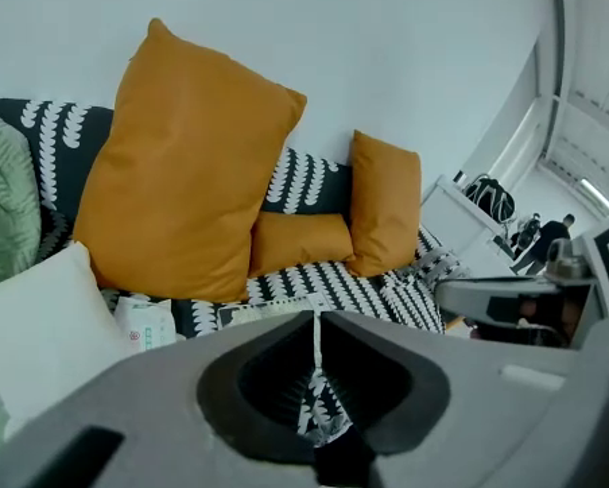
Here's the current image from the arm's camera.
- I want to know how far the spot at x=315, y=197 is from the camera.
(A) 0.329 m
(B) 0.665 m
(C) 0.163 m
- B
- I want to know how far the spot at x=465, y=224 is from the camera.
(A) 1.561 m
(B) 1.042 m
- B
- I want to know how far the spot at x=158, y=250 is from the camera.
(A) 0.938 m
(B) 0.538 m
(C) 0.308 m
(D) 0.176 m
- C
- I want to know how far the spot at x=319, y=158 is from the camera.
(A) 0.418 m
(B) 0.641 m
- B
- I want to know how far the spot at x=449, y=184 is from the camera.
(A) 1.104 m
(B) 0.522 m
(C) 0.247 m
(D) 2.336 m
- A
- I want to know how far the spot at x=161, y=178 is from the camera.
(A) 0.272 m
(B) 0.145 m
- A
